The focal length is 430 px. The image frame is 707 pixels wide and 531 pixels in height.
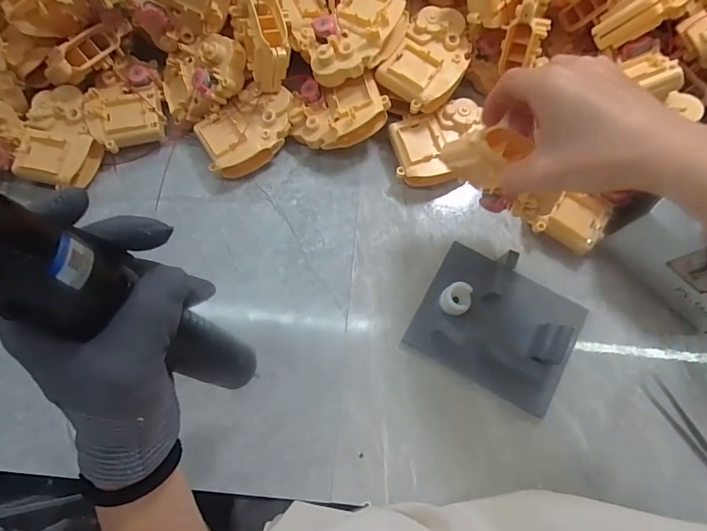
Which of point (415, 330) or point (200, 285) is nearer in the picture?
point (200, 285)

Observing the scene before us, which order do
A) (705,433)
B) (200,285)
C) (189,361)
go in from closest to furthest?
1. (200,285)
2. (189,361)
3. (705,433)

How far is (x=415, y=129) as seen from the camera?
420 mm

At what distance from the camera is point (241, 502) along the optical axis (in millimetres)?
468

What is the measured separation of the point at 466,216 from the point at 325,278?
153mm

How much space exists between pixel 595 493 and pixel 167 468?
33.9cm

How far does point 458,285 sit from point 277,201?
0.639 feet

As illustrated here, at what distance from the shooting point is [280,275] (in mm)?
408

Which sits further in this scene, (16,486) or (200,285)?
(16,486)

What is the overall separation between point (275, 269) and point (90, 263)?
237 millimetres

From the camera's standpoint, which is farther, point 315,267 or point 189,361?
point 315,267

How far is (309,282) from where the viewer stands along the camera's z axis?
16.05 inches

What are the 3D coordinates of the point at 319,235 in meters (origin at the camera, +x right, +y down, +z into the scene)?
(-0.034, -0.030, 0.419)

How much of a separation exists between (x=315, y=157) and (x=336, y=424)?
262mm

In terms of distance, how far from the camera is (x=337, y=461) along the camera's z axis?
366mm

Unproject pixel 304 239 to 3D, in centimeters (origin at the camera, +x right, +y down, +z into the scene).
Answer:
(-4.8, -2.6, 41.8)

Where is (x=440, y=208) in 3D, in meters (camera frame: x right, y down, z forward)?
(0.088, -0.057, 0.429)

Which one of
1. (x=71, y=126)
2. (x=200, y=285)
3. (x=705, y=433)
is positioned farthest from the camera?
(x=71, y=126)

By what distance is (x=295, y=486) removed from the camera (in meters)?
0.360

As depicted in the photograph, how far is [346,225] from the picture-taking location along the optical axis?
422 mm

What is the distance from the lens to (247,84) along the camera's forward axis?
0.417 m

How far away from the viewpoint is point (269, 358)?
38.5 centimetres

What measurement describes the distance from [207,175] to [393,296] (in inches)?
8.86
